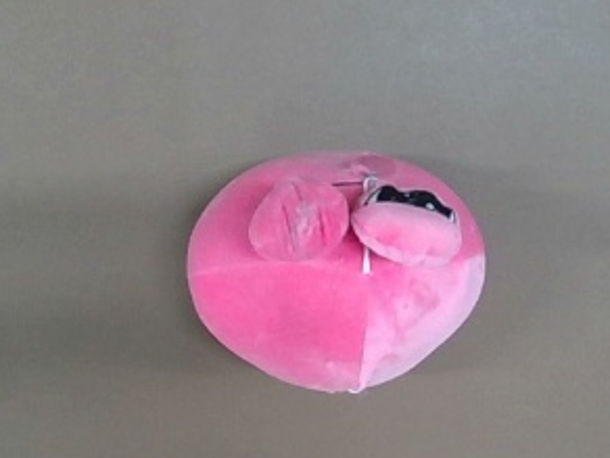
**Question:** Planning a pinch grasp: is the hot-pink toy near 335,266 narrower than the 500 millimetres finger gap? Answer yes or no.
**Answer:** yes

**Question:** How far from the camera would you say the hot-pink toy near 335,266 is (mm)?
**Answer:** 490 millimetres

